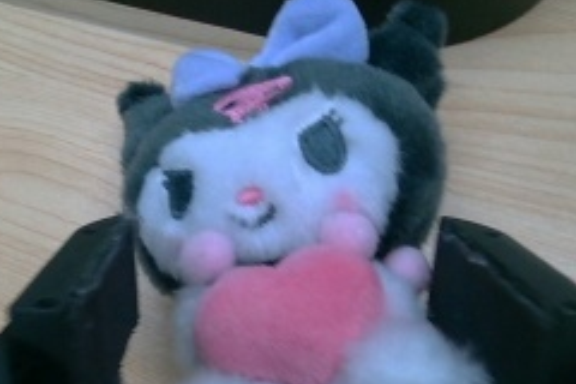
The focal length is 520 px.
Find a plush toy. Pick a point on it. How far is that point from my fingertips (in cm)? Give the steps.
Where the fingertips would meet: at (282, 265), depth ≈ 11.2 cm
Plush toy: at (282, 154), depth ≈ 10.0 cm
Forward = object depth − fingertip depth = 10.0 − 11.2 = -1.2 cm
Right of the fingertips ≈ -0.1 cm
Down from the fingertips ≈ -2.2 cm
Distance = √(forward² + right² + down²) = √((-1.2)² + (-0.1)² + (-2.2)²) = 2.5 cm
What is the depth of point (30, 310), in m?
0.066
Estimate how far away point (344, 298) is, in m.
0.081
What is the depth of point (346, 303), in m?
0.081
